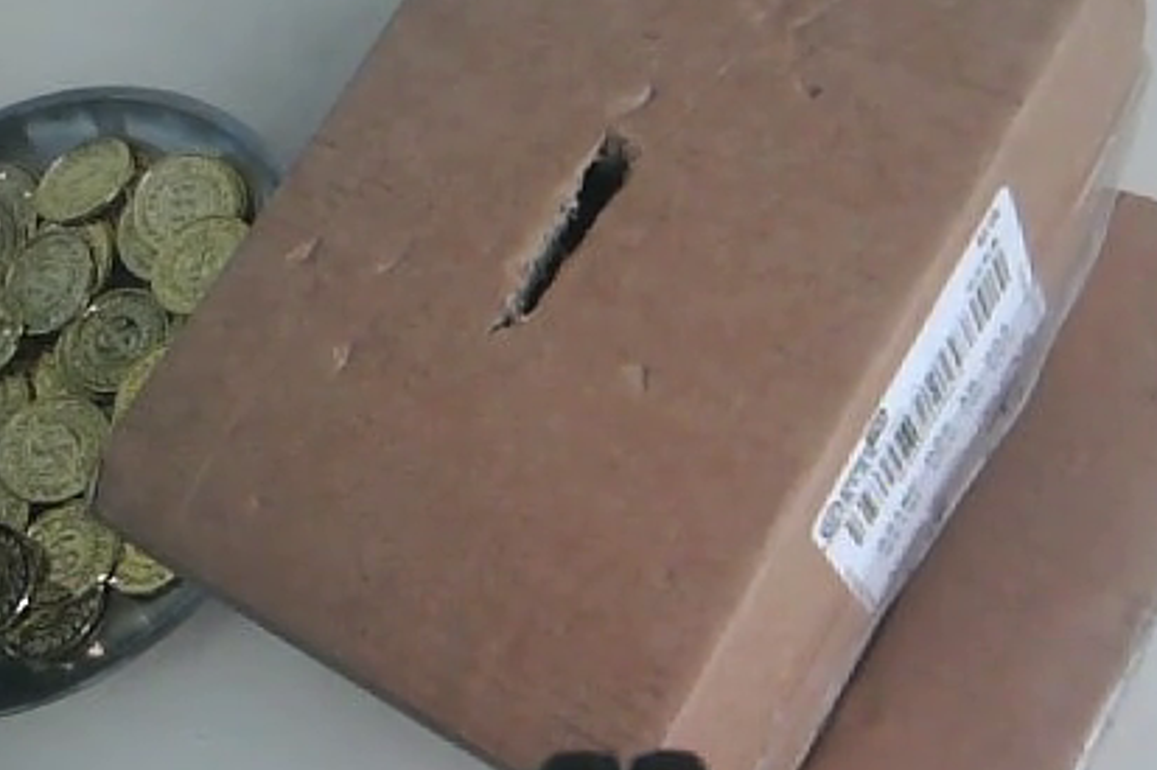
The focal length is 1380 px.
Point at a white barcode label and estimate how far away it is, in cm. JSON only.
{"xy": [942, 393], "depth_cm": 26.8}
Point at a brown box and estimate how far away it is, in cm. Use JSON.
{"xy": [519, 463], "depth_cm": 25.3}
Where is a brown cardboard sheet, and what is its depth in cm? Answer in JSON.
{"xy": [967, 721], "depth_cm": 31.6}
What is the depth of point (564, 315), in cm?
26.1
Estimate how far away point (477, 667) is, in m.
0.240
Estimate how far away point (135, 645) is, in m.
0.379
